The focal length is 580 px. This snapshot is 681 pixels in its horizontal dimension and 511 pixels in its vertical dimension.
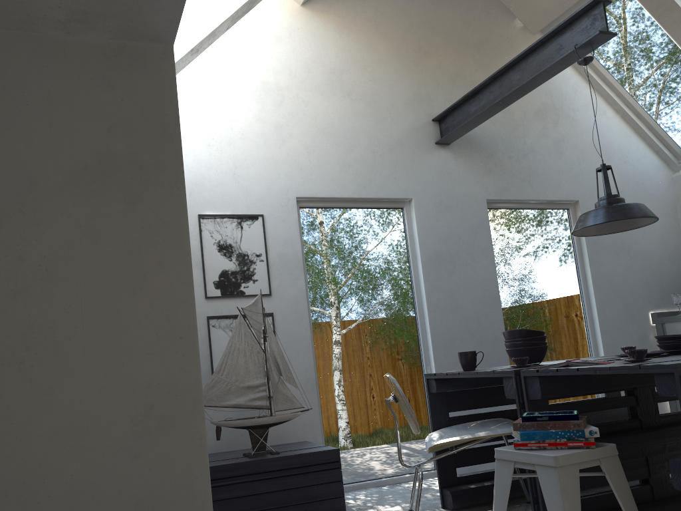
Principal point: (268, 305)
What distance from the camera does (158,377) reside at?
1992 millimetres

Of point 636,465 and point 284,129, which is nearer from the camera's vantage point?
point 636,465

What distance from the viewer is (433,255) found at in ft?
14.9

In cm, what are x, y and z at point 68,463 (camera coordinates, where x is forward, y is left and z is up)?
(187, 65, -51)

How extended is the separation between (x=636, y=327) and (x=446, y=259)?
1.96m

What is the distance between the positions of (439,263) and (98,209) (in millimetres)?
3182

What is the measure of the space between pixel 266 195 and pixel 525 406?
2.24m

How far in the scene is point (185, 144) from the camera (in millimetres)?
4027

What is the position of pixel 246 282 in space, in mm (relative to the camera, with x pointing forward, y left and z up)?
(4021, 152, 157)

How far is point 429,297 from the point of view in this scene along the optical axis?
14.7 feet

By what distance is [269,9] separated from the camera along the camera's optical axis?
438 cm

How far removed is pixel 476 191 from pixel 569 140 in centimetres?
117

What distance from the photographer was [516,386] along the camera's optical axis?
9.15ft

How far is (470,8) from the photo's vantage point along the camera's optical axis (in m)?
5.00

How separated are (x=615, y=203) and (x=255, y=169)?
7.41 ft

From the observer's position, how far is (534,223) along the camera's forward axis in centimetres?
499

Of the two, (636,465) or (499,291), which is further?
(499,291)

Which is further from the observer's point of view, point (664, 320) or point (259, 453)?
point (664, 320)

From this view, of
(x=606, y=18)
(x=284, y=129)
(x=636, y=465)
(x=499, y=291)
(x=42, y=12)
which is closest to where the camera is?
(x=42, y=12)

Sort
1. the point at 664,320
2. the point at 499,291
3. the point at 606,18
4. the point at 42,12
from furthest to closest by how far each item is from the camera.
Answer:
the point at 664,320, the point at 499,291, the point at 606,18, the point at 42,12

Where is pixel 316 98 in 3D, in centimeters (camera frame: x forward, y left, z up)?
(440, -38, 156)

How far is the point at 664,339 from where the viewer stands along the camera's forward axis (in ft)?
9.78

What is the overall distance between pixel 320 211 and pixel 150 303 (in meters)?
2.60
